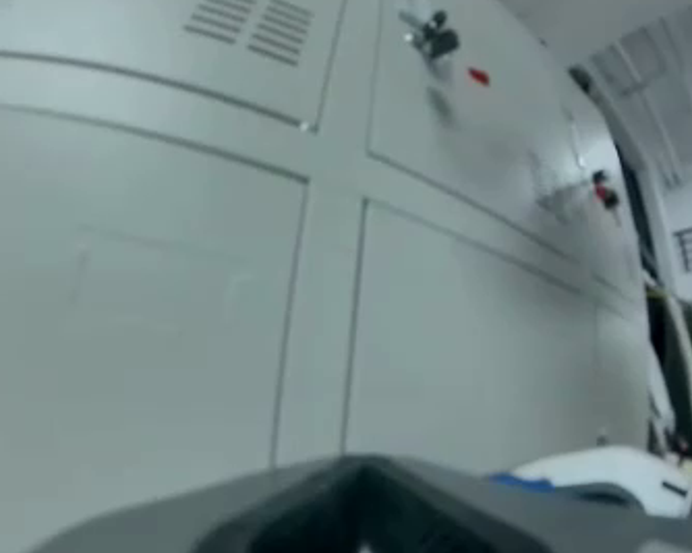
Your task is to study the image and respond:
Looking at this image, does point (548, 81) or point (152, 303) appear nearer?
point (152, 303)

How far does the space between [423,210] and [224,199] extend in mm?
112

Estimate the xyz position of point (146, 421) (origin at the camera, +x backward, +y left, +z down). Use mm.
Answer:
(-96, 73, 51)

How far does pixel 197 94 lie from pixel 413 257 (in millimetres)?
137

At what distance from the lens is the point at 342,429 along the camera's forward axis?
129 mm

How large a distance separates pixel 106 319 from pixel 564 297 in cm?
32.5

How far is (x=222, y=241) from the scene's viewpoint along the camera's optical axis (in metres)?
0.124

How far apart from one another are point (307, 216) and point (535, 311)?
0.623ft

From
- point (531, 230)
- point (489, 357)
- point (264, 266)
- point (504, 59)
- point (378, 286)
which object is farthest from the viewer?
point (504, 59)

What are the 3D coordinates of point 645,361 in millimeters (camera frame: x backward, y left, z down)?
(-376, -489, 130)

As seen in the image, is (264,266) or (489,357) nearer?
(264,266)

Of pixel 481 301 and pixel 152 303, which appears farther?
pixel 481 301

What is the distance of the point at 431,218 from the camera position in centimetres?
18.4

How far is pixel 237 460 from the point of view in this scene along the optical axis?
0.107 m

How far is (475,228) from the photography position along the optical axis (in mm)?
202

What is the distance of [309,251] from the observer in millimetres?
141

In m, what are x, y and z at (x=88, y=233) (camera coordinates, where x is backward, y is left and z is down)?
(-0.100, 0.098, -0.018)

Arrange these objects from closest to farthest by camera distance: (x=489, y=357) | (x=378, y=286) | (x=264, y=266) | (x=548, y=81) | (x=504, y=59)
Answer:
(x=264, y=266), (x=378, y=286), (x=489, y=357), (x=504, y=59), (x=548, y=81)

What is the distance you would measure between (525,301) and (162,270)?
23.1cm

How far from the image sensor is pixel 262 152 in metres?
0.141

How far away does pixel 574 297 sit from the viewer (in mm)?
262

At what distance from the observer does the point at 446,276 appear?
0.179 meters

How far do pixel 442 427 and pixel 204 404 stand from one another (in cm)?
12.2
